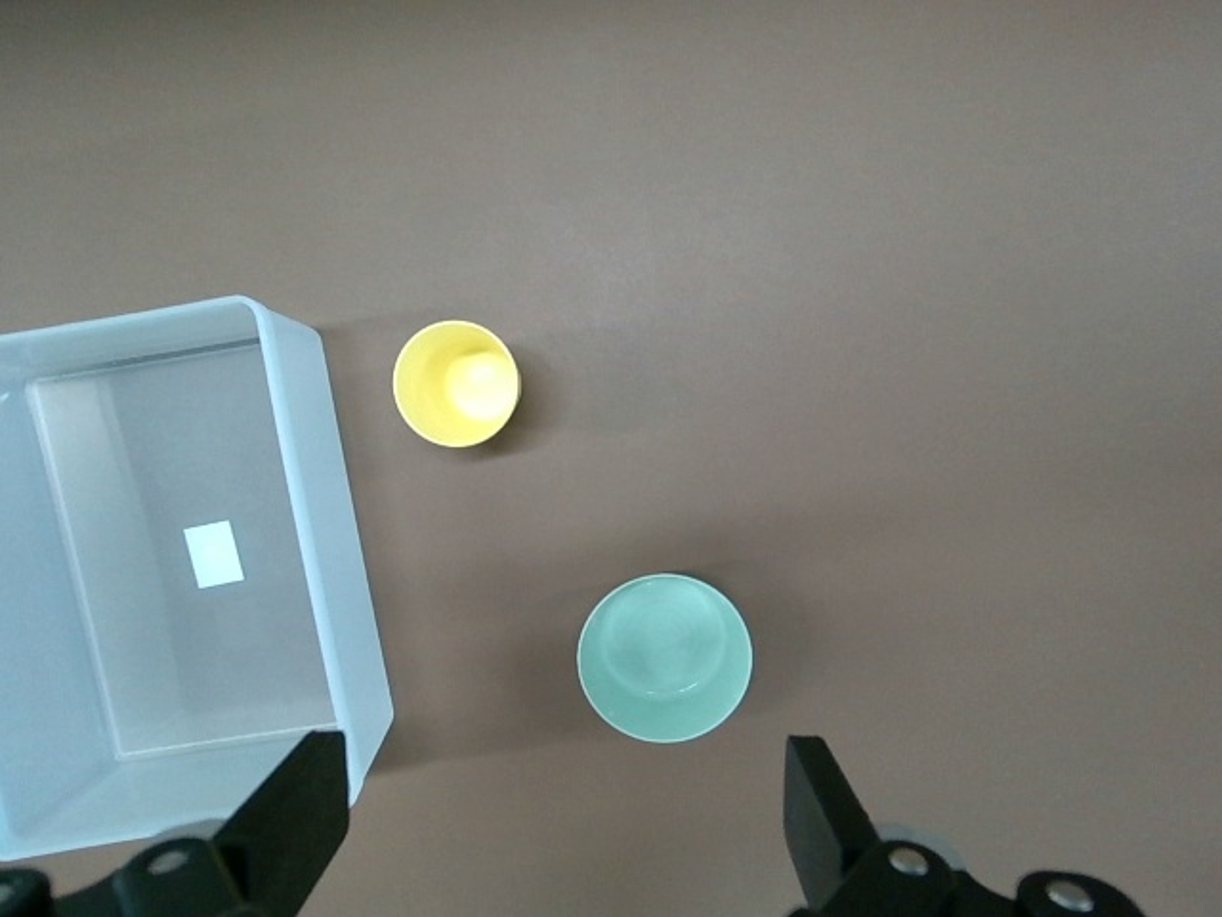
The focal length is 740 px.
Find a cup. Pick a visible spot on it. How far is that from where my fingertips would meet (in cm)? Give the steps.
Where the fingertips would meet: pixel (570, 746), depth ≈ 16.4 cm
Cup: pixel (663, 648), depth ≈ 54.8 cm
Ahead = object depth − fingertip depth = 54.8 − 16.4 = 38.4 cm
Right of the fingertips ≈ 4.5 cm
Down from the fingertips ≈ 7.2 cm
Straight-line distance = √(ahead² + right² + down²) = √(38.4² + 4.5² + 7.2²) = 39.3 cm
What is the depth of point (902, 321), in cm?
51.5
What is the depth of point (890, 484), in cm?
52.8
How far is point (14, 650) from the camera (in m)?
0.48
